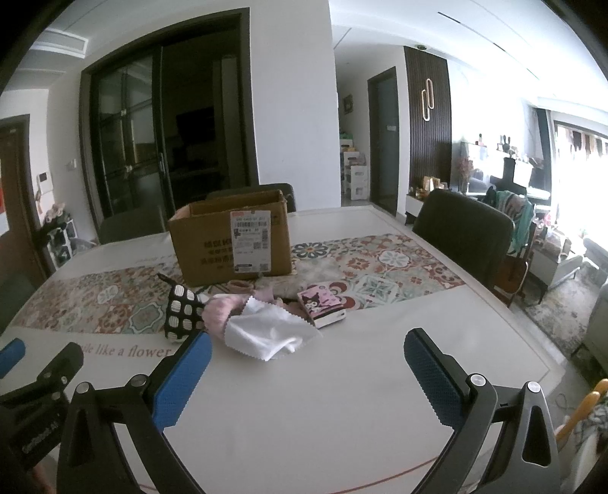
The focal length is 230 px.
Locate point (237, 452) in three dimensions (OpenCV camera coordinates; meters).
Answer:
(-0.074, 0.201, 0.178)

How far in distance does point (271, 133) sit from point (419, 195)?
70.28 inches

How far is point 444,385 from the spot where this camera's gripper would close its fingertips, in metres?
0.081

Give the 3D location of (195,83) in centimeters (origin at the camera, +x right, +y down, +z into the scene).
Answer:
(-85.8, -137.2, 125.8)

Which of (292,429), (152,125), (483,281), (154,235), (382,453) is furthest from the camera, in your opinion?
(152,125)

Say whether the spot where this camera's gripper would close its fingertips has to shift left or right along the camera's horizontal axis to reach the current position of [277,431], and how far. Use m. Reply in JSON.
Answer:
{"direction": "left", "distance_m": 0.034}

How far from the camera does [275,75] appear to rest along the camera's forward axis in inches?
48.23

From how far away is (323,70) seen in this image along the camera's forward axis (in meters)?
1.249

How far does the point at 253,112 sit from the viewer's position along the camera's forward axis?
4.372ft

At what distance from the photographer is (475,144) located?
226.2cm

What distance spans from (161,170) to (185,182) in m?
0.230

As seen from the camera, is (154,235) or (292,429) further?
(154,235)

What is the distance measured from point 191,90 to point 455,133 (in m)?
3.002

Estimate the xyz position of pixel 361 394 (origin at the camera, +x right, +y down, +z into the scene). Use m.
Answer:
(0.064, 0.158, 0.243)

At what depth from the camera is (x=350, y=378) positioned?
0.868ft

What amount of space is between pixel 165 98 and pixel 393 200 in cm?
303.7

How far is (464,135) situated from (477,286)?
3.106 m

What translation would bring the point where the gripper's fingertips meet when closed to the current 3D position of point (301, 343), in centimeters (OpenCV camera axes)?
(-0.9, 7.8, 18.8)

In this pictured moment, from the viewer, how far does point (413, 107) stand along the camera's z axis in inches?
81.88

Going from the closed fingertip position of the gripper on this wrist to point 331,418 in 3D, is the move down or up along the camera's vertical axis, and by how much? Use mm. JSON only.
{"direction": "down", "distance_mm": 137}

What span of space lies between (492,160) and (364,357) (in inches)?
144.05

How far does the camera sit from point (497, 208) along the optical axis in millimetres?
1057

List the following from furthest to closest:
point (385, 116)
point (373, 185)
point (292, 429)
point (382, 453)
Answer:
point (373, 185), point (385, 116), point (292, 429), point (382, 453)

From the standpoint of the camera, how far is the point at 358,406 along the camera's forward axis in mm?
228

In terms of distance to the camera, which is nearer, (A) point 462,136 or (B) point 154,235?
(B) point 154,235

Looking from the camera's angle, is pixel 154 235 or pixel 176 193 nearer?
pixel 154 235

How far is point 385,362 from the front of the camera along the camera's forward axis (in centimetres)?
28.0
